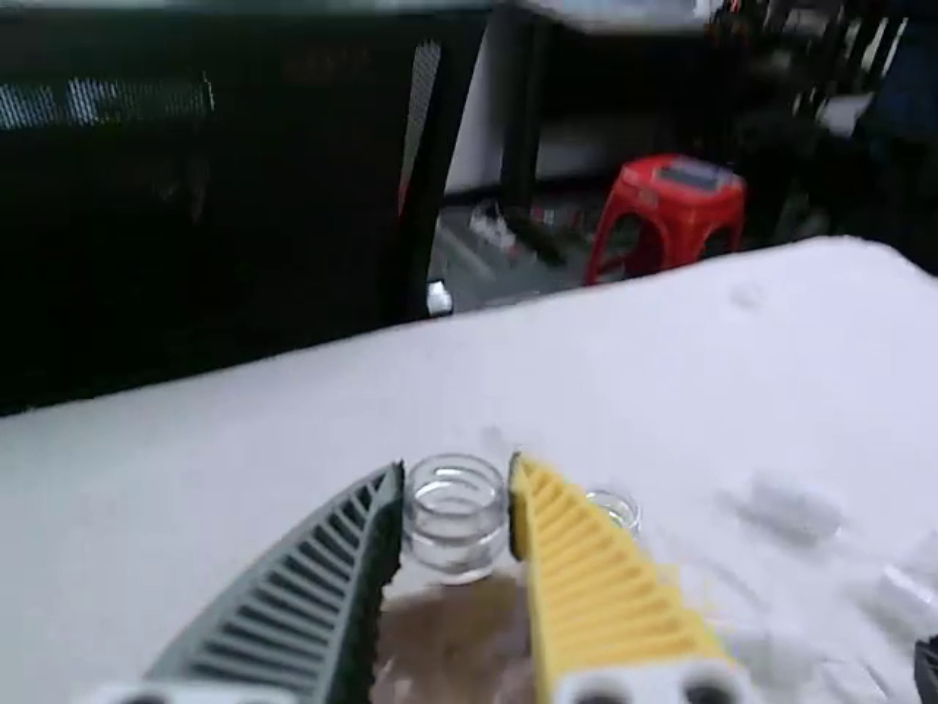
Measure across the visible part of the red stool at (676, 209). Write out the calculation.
Actual size ~ 32.6 cm
Edge pixels: (599, 224), (743, 197)
Apparent size = sqrt((743 - 599)**2 + (224 - 197)**2) = 147 px
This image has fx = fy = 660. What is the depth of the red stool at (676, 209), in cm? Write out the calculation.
Distance from the camera = focal length * actual size / apparent size = 660 * 32.6 / 147 = 146.4 cm
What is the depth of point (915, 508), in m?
0.35
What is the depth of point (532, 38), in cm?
182.6
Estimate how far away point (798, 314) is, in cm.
49.9
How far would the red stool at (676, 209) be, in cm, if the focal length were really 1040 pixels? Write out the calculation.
Distance from the camera = focal length * actual size / apparent size = 1040 * 32.6 / 147 = 230.6 cm
